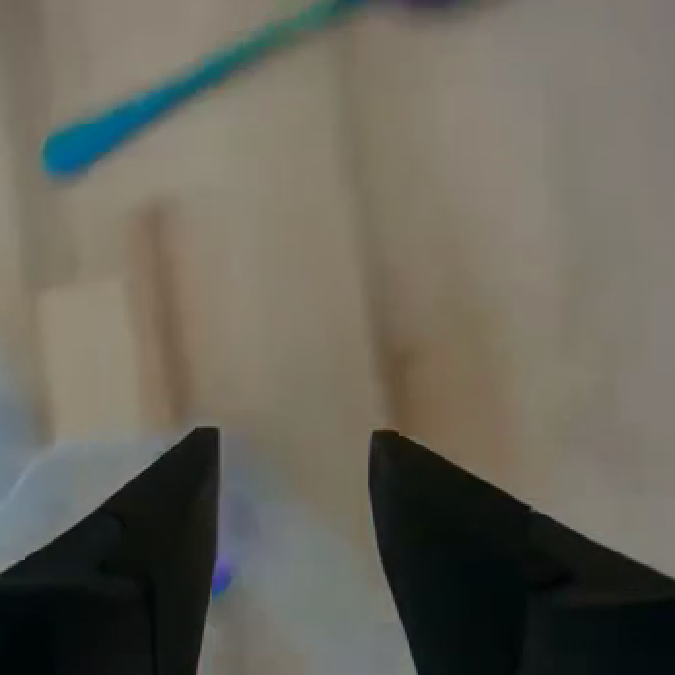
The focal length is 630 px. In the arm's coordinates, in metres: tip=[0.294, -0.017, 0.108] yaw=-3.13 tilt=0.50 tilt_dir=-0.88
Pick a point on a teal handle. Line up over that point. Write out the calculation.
Teal handle: pixel (80, 144)
Where the gripper would land: (386, 421)
Error right in the image ≈ -0.113 m
Error up in the image ≈ 0.105 m
Image right, in the arm's axes = (cos(yaw), sin(yaw)) = (cos(-3.13), sin(-3.13)) = (-1.000, -0.012)
Image up, in the arm's axes = (-sin(yaw), cos(yaw)) = (0.012, -1.000)
Move = error right × image right + error up × image up = -0.113 × (-1.000, -0.012) + 0.105 × (0.012, -1.000) = (0.114, -0.104) m
Target = tip + move = (0.294, -0.017) + (0.114, -0.104) = (0.408, -0.121) m
Distance to move = √(0.114² + (-0.104)²) = 0.154 m
Lined up before moving (within 0.02 m)? 0.154 ≥ 0.02, so no
